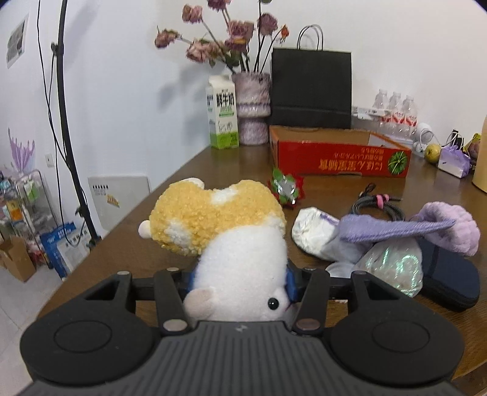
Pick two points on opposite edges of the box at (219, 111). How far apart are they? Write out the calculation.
Real span ≈ 9.0 cm
Edge pixels: (207, 113), (236, 110)
Span in the image = √((236 − 207)² + (113 − 110)²) = 29 px
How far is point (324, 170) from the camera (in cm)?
45.3
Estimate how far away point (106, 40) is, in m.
0.705
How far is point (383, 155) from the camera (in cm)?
42.5
